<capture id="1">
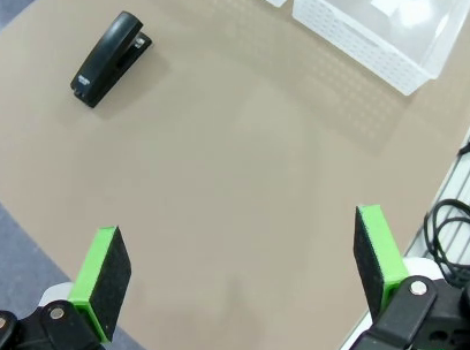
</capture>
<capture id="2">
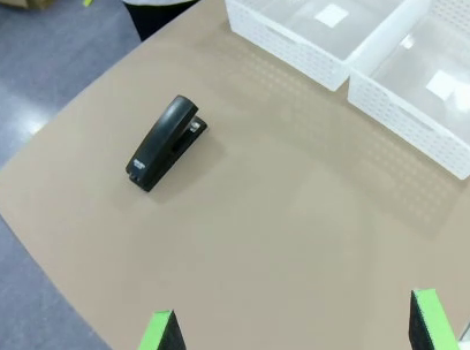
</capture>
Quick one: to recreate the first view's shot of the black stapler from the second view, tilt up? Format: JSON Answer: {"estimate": "no"}
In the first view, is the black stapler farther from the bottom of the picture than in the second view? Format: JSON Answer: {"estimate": "yes"}
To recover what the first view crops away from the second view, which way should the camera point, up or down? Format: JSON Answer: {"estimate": "up"}
